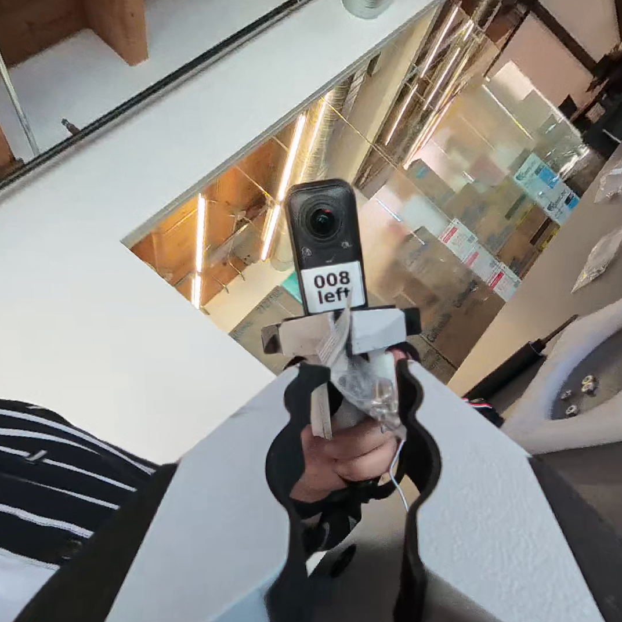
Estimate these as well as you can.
**Question:** Camera distance of pixel (x=436, y=129)?
A. 1.9 feet
B. 12.5 feet
C. 6.7 feet
D. 3.6 feet
**Answer:** B

**Question:** Estimate the real-world distance between pixel (x=436, y=129) and pixel (x=111, y=295).
A. 14.7 feet
B. 41.5 feet
C. 8.7 feet
D. 24.7 feet
**Answer:** C

**Question:** distance from pixel (x=109, y=299) to pixel (x=304, y=100)?
A. 2.8 feet
B. 6.1 feet
C. 13.4 feet
D. 29.3 feet
**Answer:** B

**Question:** Guess how far pixel (x=304, y=100) is from the lens.
A. 7.7 feet
B. 16.7 feet
C. 11.3 feet
**Answer:** C

**Question:** Could you check which is nearer to the camera, pixel (x=289, y=436) or pixel (x=109, y=299)?
A. pixel (x=289, y=436)
B. pixel (x=109, y=299)
**Answer:** A

**Question:** I'm checking: pixel (x=14, y=327) further than 4 feet from the camera?
A. No
B. Yes
**Answer:** B

**Question:** Compute the depth of pixel (x=208, y=181) in camera coordinates.
A. 21.1 feet
B. 14.6 feet
C. 10.2 feet
**Answer:** C

**Question:** Using depth, how far is pixel (x=14, y=327) from pixel (x=289, y=436)?
A. 15.7 feet
B. 8.7 feet
**Answer:** B

